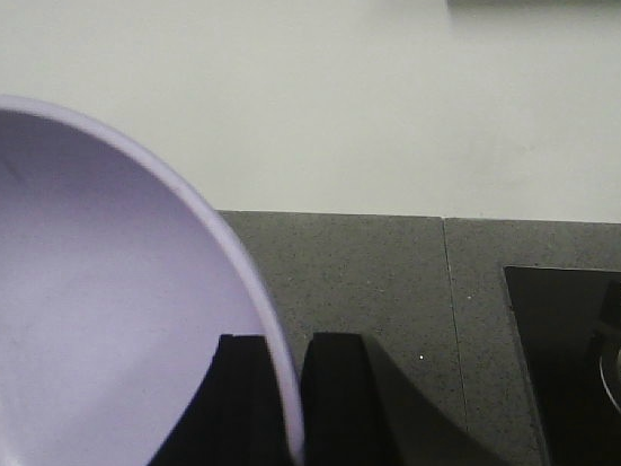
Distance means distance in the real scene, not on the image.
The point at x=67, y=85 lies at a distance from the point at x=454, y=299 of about 0.545 metres.
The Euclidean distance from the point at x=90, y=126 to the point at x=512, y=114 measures 0.616 metres.
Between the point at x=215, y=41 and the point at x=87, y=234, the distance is 0.548 metres.
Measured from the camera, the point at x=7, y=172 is 0.139 metres away.
